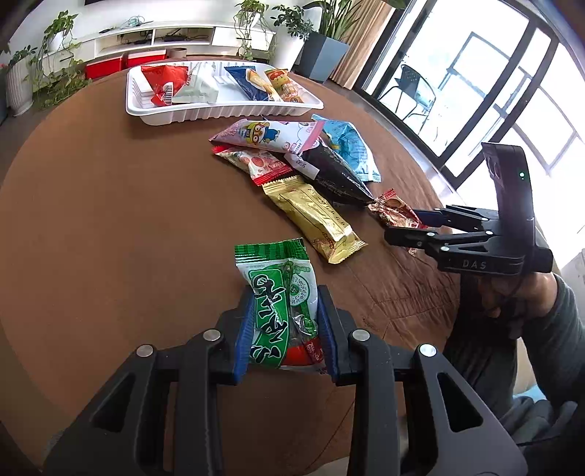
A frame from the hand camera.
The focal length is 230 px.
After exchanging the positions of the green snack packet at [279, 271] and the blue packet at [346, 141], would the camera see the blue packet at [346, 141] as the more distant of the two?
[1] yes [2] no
2
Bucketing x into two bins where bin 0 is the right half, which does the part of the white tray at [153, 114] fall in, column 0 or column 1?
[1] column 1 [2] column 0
1
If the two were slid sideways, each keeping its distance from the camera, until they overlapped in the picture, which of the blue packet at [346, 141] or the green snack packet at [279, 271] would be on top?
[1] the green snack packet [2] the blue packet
1
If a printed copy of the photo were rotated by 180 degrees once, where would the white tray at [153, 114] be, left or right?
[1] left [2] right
2
